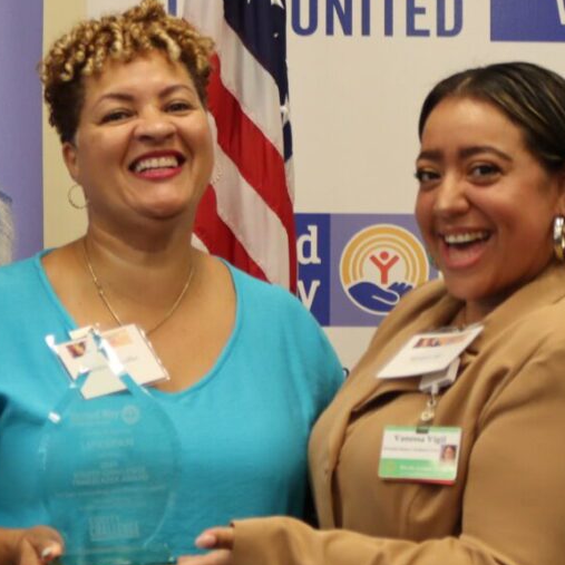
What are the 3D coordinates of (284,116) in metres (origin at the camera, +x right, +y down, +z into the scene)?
(0.00, -0.36, 3.12)

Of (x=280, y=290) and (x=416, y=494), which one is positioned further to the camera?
(x=280, y=290)

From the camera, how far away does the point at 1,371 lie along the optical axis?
1966mm

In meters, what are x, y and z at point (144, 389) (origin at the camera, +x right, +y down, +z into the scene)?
(-0.19, 0.15, 1.93)

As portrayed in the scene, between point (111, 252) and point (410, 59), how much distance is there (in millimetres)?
1562

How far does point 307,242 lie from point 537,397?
1.81 meters

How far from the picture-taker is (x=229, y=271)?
2.22 m

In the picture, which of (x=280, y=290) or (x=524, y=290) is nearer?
(x=524, y=290)

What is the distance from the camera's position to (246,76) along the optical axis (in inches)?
122

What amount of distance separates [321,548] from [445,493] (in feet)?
0.56

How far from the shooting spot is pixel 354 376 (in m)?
2.01

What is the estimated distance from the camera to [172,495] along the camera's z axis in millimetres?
1895

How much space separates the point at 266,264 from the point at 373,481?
128cm

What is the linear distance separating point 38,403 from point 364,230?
1.65 metres

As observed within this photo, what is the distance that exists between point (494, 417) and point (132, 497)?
1.57ft

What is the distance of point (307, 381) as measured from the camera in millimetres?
2127

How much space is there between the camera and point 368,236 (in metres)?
3.48

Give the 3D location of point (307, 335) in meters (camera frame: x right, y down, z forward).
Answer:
(0.04, 0.08, 2.18)

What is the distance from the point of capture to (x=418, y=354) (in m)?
1.86

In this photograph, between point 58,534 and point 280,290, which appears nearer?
point 58,534

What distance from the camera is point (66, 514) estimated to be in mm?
1818
